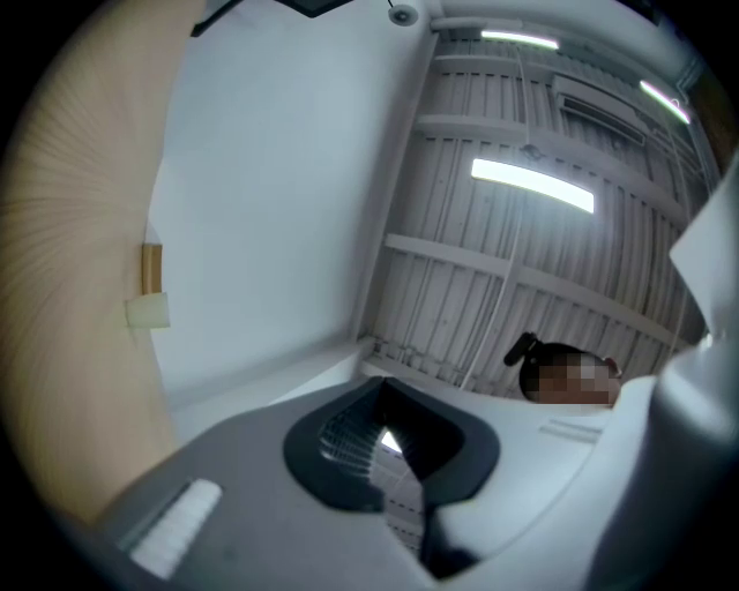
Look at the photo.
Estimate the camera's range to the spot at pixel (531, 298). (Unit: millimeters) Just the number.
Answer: 1486
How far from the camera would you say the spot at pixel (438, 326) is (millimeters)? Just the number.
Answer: 1947
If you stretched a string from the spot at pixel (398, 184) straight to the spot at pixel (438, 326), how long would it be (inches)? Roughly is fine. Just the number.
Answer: 66
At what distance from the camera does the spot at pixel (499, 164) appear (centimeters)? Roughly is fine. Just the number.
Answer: 108
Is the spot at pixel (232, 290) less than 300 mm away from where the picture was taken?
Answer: nope
